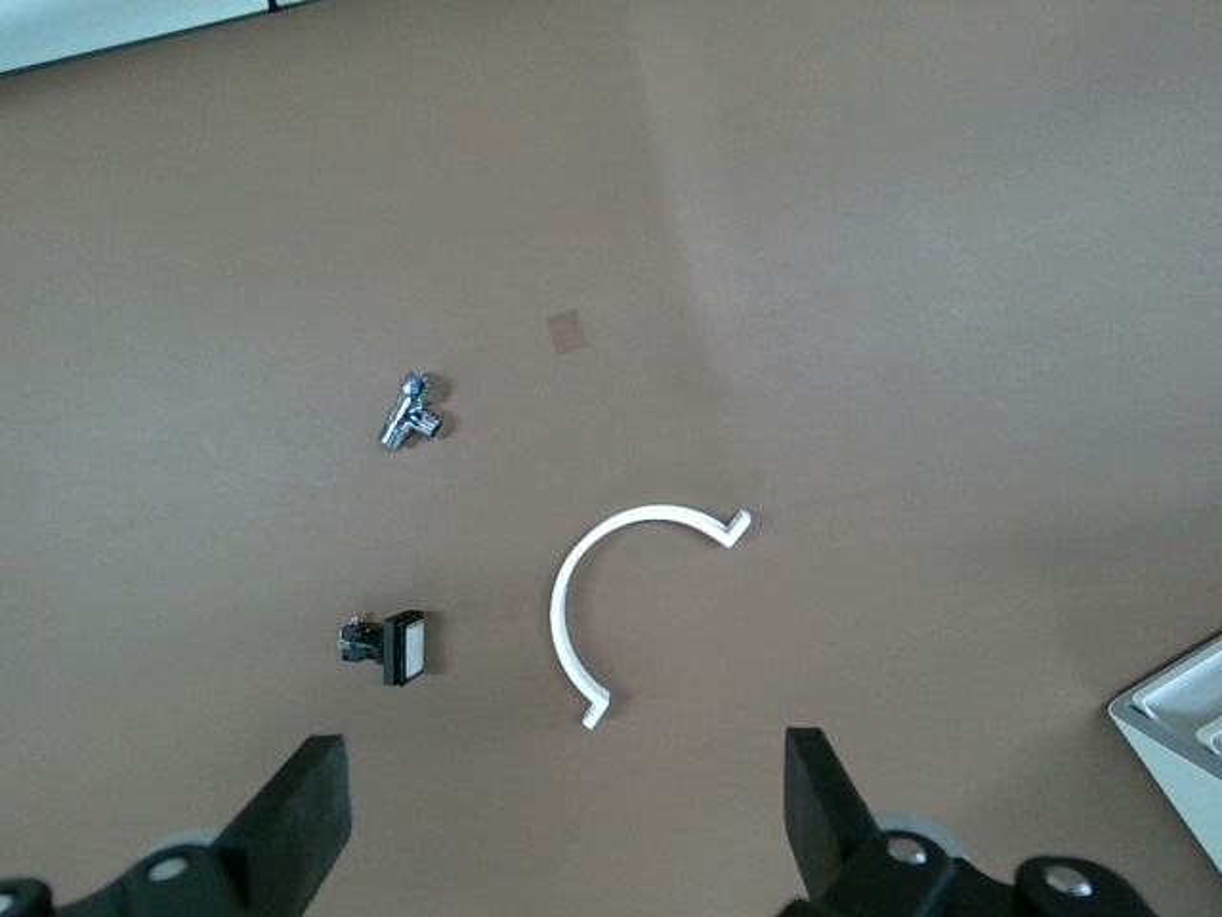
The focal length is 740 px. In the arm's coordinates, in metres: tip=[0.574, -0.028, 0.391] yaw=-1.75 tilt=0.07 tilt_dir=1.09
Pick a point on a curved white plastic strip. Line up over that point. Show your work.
Curved white plastic strip: at (722, 533)
Where the gripper would land: (639, 514)
Gap right in the picture ≈ 0.061 m
Gap up in the picture ≈ -0.013 m
Picture right, in the arm's axes = (cos(yaw), sin(yaw)) = (cos(-1.75), sin(-1.75)) = (-0.178, -0.984)
Picture up, in the arm's axes = (-sin(yaw), cos(yaw)) = (0.984, -0.178)
Move = gap right * picture right + gap up * picture up = 0.061 * (-0.178, -0.984) + (-0.013) * (0.984, -0.178) = (-0.024, -0.058) m
Target = tip + move = (0.574, -0.028) + (-0.024, -0.058) = (0.550, -0.086) m
Length of the move = sqrt((-0.024)^2 + (-0.058)^2) = 0.063 m
Already lined up (within 0.02 m)? 0.063 >= 0.02, so no
